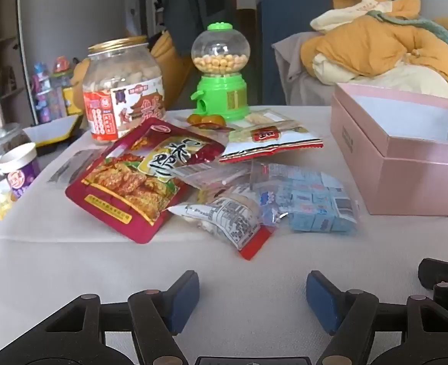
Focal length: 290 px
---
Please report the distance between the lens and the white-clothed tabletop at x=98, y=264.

18.3 centimetres

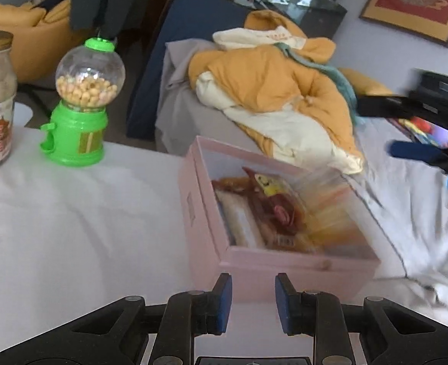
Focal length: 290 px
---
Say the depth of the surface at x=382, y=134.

98.3 centimetres

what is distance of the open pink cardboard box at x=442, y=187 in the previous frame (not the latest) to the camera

18.3 centimetres

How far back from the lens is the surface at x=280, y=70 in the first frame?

148.4 centimetres

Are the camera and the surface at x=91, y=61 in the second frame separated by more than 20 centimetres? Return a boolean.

true

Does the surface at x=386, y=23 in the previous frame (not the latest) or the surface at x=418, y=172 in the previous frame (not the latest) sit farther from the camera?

the surface at x=386, y=23 in the previous frame (not the latest)

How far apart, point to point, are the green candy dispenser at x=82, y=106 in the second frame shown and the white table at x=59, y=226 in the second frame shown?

14.0 centimetres

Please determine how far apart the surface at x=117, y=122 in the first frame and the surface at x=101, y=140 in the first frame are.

4.0 centimetres

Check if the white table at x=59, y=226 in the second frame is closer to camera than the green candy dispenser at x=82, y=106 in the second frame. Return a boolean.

true

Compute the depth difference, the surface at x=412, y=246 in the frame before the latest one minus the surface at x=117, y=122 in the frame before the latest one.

-18.7 centimetres

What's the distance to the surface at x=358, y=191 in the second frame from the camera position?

92.3 centimetres

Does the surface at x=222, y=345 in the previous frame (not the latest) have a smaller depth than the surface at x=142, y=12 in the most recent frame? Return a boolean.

true

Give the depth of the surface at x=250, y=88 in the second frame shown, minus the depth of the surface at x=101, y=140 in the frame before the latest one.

57.3 centimetres

